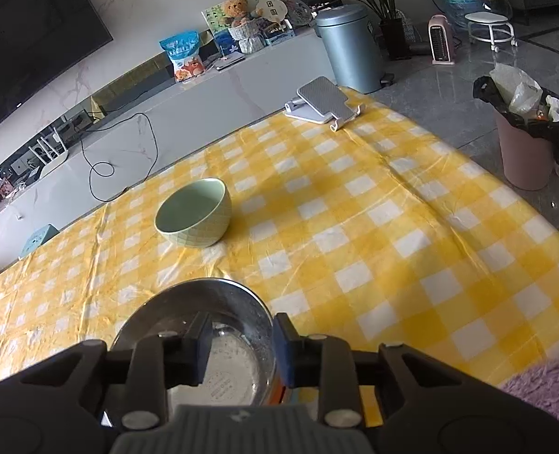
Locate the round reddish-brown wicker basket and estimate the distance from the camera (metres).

round reddish-brown wicker basket not found

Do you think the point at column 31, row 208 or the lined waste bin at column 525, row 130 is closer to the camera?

lined waste bin at column 525, row 130

